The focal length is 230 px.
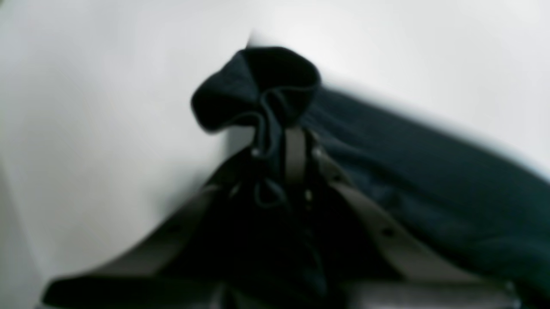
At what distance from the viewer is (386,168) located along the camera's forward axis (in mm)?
175

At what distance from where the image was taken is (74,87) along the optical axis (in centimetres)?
14.6

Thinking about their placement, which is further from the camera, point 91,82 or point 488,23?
point 488,23

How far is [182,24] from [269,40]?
0.064 metres

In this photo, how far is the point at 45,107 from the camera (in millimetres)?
141

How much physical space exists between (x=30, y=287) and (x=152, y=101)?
12.5 centimetres

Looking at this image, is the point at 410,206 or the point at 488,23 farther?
the point at 488,23

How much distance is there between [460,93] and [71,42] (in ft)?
1.039

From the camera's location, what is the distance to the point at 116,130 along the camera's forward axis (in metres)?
0.148

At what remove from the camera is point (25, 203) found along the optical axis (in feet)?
0.431

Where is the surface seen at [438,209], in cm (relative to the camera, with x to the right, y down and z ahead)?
(12.4, 4.1, 18.1)

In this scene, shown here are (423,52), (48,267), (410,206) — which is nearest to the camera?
(48,267)

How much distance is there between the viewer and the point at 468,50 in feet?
0.766

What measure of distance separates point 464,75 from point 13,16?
1.186 feet

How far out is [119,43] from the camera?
0.513ft

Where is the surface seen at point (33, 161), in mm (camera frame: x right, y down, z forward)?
(-146, 2, 136)

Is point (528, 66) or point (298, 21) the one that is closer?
point (298, 21)

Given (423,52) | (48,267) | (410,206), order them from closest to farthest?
(48,267) → (410,206) → (423,52)

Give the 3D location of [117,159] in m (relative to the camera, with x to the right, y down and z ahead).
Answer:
(-0.102, 0.002, 0.145)

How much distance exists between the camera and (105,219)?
0.454 ft

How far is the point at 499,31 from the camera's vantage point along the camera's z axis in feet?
0.823

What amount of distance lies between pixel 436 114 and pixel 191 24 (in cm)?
21.7

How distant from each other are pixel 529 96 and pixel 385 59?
0.180 m
